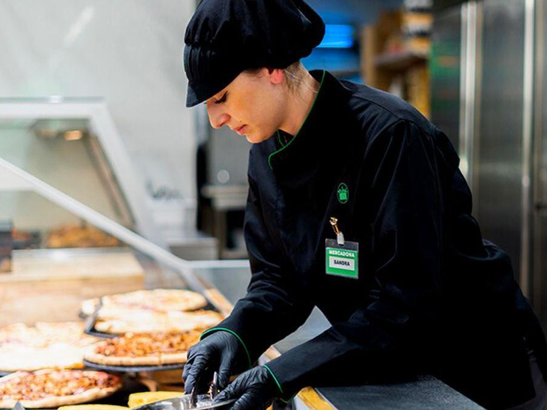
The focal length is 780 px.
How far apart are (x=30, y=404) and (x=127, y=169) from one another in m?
1.62

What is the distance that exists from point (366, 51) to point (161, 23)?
328 cm

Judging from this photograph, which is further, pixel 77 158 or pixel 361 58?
pixel 361 58

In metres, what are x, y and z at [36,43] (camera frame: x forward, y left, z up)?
(3.82, 1.17, 0.80)

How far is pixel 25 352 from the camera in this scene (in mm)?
2104

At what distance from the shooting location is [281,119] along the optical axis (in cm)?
157

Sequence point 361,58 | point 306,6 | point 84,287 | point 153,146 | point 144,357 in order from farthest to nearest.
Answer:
point 361,58, point 153,146, point 84,287, point 144,357, point 306,6

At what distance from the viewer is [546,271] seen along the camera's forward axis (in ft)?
12.6

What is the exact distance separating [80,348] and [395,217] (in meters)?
1.13

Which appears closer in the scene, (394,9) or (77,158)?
(77,158)

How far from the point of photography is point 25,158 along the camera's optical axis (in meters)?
3.53

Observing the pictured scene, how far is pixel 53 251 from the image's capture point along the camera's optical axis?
10.4ft

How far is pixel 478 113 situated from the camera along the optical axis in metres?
4.33

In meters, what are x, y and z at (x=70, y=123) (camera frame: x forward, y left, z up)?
(3.33, 0.87, 0.35)

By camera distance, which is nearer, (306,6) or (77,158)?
(306,6)

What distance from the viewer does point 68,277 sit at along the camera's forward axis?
2.75 m

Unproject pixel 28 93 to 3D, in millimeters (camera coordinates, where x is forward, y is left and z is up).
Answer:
(3801, 1207, 552)

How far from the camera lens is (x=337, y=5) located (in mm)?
7409

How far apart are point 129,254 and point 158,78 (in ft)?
4.82

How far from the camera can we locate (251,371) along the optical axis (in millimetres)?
1377

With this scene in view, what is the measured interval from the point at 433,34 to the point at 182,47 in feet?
5.39

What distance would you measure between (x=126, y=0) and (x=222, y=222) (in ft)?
7.94

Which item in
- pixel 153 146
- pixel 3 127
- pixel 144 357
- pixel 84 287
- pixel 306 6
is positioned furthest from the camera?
pixel 153 146
